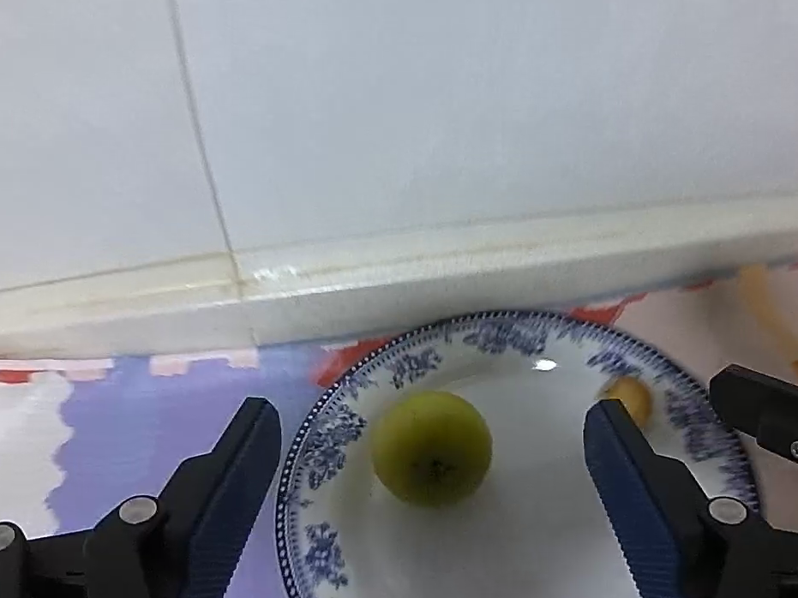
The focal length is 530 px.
To carry something from the small yellow fruit at (640, 397) over to the small green fruit at (430, 447), which direction in the camera image does the arm travel, left or right?
left
In a mirror-image copy of this picture, where would the small green fruit at (430, 447) be relative to the small yellow fruit at (640, 397): right or left?
right
